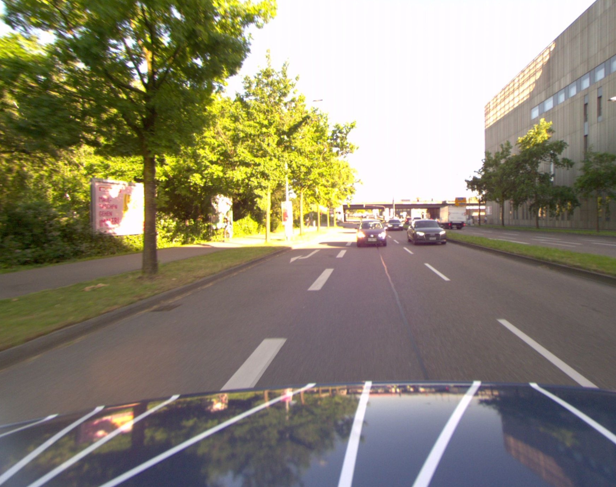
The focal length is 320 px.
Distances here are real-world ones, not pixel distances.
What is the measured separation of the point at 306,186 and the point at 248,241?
280 inches

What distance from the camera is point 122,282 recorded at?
988 cm

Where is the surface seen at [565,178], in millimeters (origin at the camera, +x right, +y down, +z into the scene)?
(35094, -8671, 37313)

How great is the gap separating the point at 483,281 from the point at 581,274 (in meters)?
2.21

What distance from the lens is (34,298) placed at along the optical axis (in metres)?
8.31

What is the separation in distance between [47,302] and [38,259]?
880 cm

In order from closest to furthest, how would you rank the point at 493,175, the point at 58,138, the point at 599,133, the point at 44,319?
the point at 44,319 → the point at 58,138 → the point at 599,133 → the point at 493,175

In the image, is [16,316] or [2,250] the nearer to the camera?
[16,316]

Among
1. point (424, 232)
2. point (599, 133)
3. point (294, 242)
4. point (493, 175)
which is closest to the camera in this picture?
point (424, 232)

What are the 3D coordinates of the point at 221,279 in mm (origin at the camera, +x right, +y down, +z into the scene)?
(-2254, 973, 9676)

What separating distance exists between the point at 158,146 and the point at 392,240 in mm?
16359

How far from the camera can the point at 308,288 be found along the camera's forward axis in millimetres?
8150

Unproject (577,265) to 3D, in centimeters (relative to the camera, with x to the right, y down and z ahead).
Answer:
(705, 62, 726)

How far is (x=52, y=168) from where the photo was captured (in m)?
12.5

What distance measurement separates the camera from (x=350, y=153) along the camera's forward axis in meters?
26.7

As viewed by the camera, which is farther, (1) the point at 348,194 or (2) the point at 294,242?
(1) the point at 348,194

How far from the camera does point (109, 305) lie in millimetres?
7230

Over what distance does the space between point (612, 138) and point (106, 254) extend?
45666 mm

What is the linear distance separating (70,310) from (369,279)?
6.20 metres

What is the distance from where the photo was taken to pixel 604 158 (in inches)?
897

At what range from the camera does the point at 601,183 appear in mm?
23220

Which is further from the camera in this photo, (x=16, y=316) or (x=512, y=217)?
(x=512, y=217)

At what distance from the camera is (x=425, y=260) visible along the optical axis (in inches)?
456
